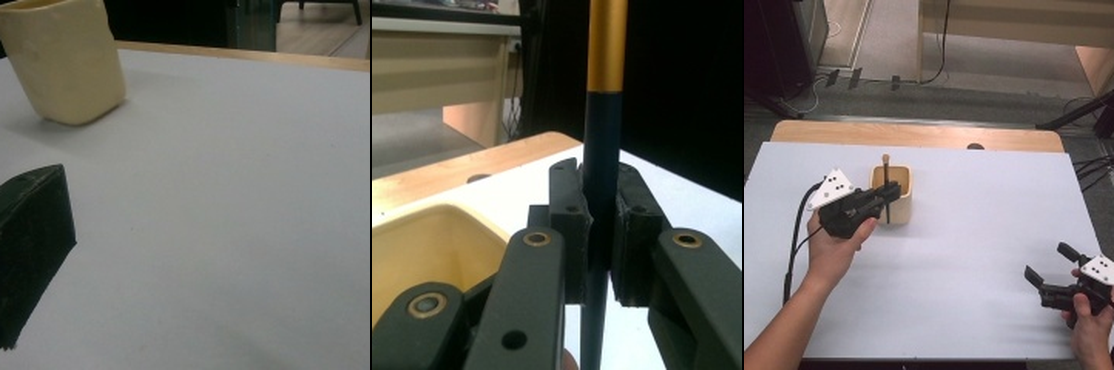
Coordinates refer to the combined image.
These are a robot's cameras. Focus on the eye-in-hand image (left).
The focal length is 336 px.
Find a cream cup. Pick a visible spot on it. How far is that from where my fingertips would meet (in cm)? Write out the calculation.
Where the fingertips would meet: pixel (237, 204), depth ≈ 11.2 cm
Cream cup: pixel (61, 59), depth ≈ 29.8 cm
Forward = object depth - fingertip depth = 29.8 - 11.2 = 18.6 cm
Right of the fingertips ≈ -14.3 cm
Down from the fingertips ≈ -11.9 cm
Total distance = √(forward² + right² + down²) = √(18.6² + (-14.3)² + (-11.9)²) = 26.3 cm
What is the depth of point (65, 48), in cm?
29.7
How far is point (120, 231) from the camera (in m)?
0.216
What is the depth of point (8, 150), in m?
0.323
